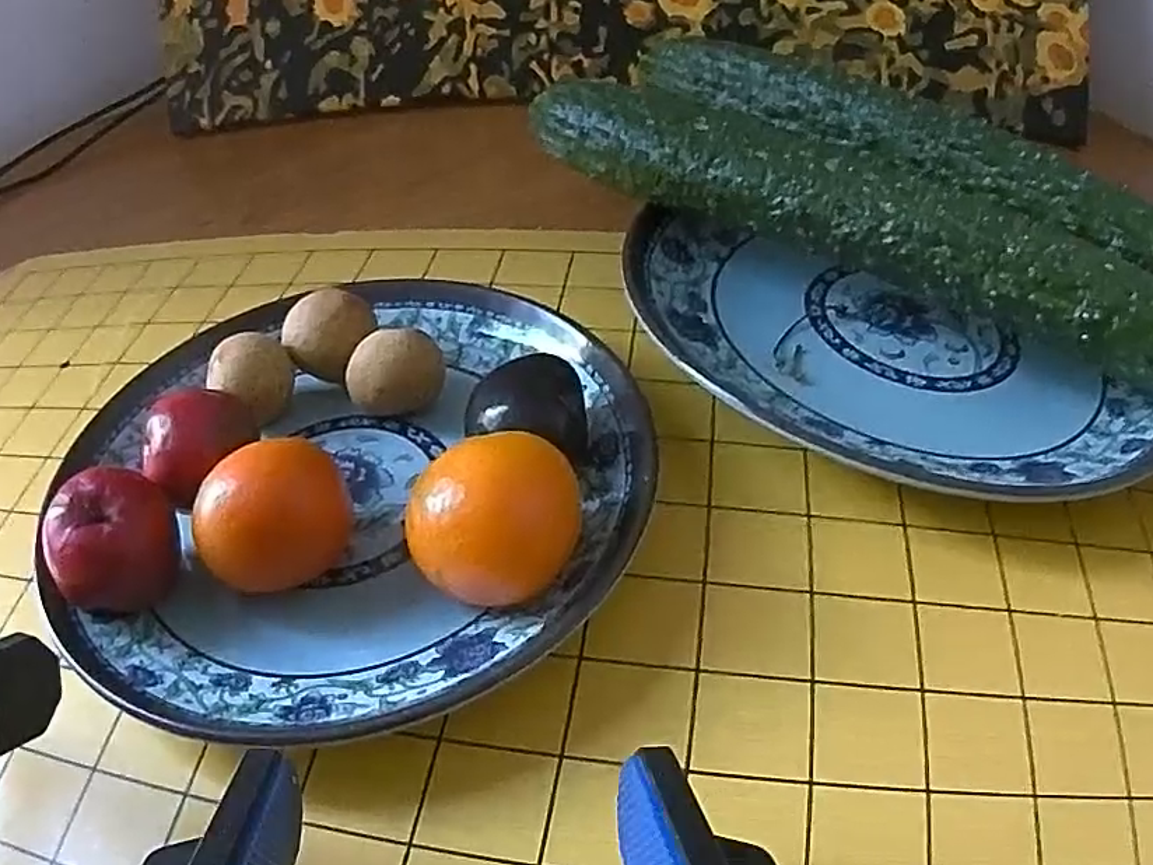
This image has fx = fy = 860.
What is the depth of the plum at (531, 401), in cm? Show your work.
Actual span: about 2.6 cm
Opposite edges: (476, 385), (589, 418)
Span in pixels = sqrt((589 - 476)^2 + (418 - 385)^2) = 118 px
Depth = focal length * actual span / span in pixels = 860 * 2.6 / 118 = 18.9 cm
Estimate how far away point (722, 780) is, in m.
0.149
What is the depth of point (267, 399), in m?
0.208
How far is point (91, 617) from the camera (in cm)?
18.0
